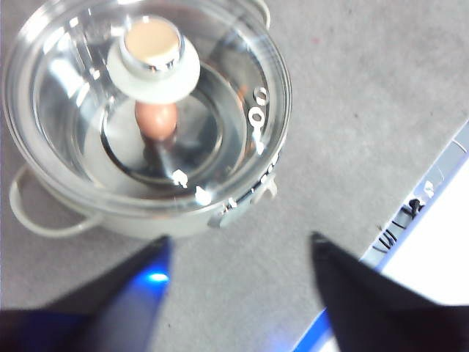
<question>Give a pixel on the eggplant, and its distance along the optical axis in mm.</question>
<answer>No eggplant visible.</answer>
<question>Give the pixel coordinates of the lid.</question>
<answer>(220, 88)</answer>
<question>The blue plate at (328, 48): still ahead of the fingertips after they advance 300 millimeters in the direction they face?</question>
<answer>Not in this picture.</answer>
<question>Find a pot. Give the pixel, then the depth in mm.</question>
<answer>(111, 216), 261 millimeters</answer>
